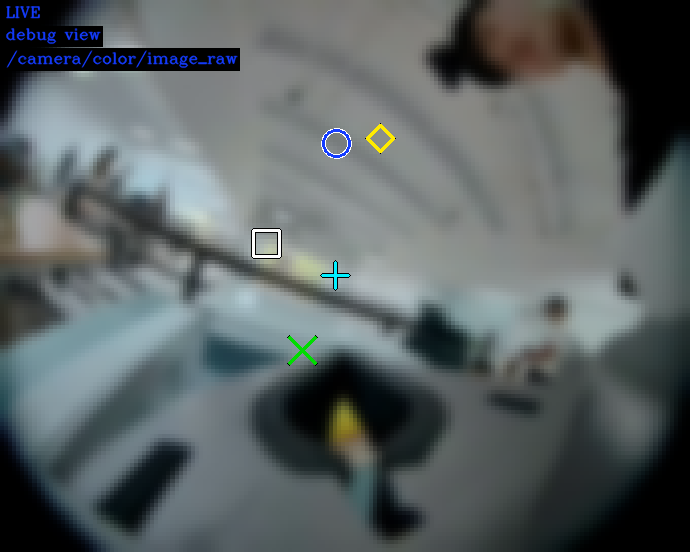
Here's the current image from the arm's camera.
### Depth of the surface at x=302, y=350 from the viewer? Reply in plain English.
Approximately 0.22 metres.

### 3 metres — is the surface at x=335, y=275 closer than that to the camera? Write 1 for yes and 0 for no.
0

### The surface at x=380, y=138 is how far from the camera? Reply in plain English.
I'd estimate 2.52 metres.

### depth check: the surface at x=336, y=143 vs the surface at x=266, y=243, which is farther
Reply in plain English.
The surface at x=266, y=243, I'd say.

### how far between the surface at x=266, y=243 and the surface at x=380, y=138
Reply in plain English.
approx 5.06 metres

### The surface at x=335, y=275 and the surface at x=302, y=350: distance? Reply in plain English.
Looks like 6.72 metres.

